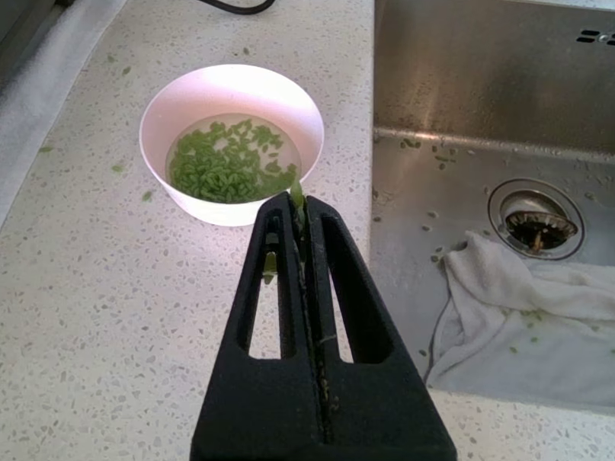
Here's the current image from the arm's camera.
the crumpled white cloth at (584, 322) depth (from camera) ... 56.9 cm
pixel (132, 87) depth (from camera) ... 38.2 cm
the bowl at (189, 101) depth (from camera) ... 33.8 cm
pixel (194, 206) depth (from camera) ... 30.3 cm
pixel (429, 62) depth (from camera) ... 57.2 cm
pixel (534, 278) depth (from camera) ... 55.9 cm
